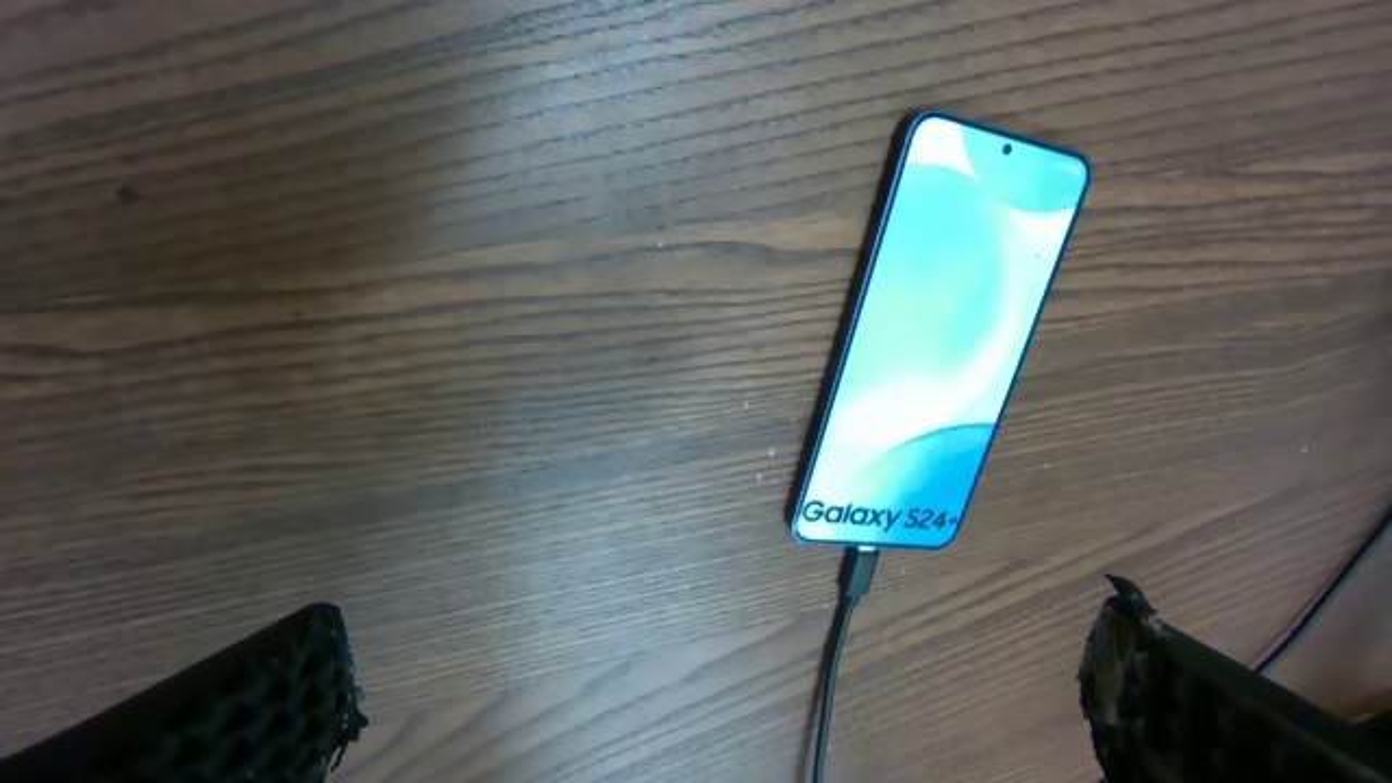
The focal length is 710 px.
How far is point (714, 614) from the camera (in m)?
0.281
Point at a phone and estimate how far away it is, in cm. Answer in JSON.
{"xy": [984, 188], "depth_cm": 23.6}
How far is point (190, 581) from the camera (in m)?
0.218
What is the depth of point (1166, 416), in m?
0.312
